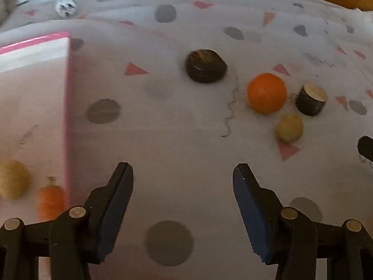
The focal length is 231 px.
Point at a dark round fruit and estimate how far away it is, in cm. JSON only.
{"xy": [206, 65], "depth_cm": 22.8}
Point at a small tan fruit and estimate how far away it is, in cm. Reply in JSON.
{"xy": [289, 128], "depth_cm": 18.4}
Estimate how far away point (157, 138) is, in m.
0.183
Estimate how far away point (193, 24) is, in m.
0.314
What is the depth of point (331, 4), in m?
0.465
